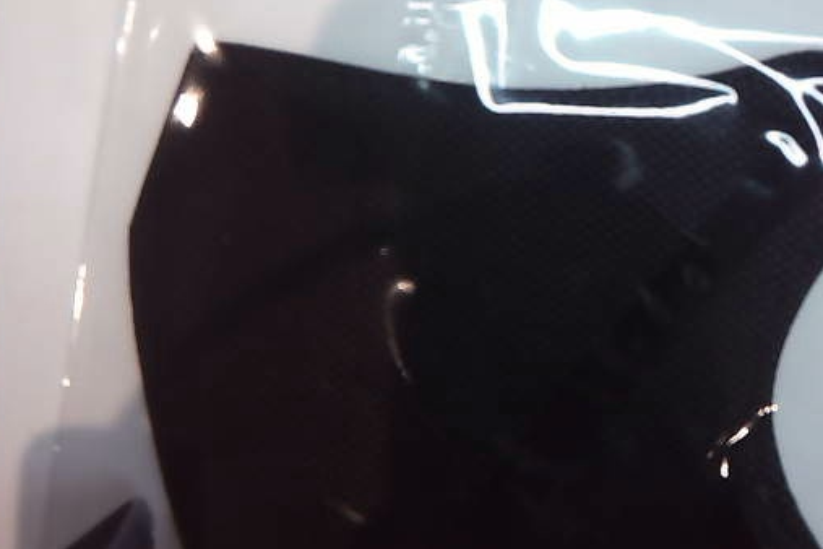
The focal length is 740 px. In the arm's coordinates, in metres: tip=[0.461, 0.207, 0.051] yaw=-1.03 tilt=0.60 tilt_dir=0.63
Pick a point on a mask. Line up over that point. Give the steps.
Mask: at (468, 380)
Going straight down, the gripper lands at: (442, 509)
Offset right in the image ≈ 0.004 m
Offset up in the image ≈ 0.018 m
Image right, in the arm's axes = (cos(yaw), sin(yaw)) = (cos(-1.03), sin(-1.03)) = (0.515, -0.857)
Image up, in the arm's axes = (-sin(yaw), cos(yaw)) = (0.857, 0.515)
Move = offset right × image right + offset up × image up = 0.004 × (0.515, -0.857) + 0.018 × (0.857, 0.515) = (0.017, 0.006) m
Target = tip + move = (0.461, 0.207) + (0.017, 0.006) = (0.478, 0.213) m
Length of the move = √(0.017² + 0.006²) = 0.018 m
Already lined up (within 0.02 m)? 0.018 < 0.02, so yes
